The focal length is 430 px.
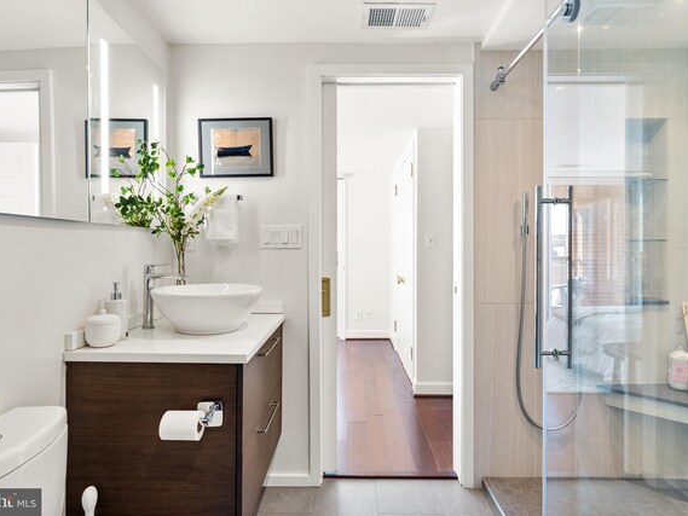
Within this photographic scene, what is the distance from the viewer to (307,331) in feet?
7.27

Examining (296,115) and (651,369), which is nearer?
(651,369)

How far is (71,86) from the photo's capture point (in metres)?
1.41

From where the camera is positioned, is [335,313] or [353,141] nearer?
[335,313]

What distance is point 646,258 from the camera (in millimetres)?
1093

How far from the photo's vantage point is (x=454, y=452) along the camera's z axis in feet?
7.80

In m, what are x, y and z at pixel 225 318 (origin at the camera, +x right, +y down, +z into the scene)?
(-0.45, 0.23, 1.63)

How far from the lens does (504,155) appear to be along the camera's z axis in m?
2.21

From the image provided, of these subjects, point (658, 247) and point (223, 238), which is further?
point (223, 238)

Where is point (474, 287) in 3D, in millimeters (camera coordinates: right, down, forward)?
(672, 149, 2212)

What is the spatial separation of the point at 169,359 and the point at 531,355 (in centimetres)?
175

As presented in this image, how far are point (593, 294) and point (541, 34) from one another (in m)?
1.07

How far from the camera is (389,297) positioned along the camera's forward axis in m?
5.73

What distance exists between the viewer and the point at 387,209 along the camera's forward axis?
5.71 m

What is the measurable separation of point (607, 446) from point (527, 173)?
4.60ft

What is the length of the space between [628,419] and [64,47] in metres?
2.01

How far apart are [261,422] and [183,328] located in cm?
47

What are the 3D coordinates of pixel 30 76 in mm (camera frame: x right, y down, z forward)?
(-875, -507, 1203)

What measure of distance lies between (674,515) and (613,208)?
30.3 inches

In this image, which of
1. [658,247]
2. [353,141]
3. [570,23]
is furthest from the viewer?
[353,141]

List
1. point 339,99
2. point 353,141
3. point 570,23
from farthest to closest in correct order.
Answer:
point 353,141, point 339,99, point 570,23

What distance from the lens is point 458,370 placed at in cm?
225

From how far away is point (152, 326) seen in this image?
184 cm
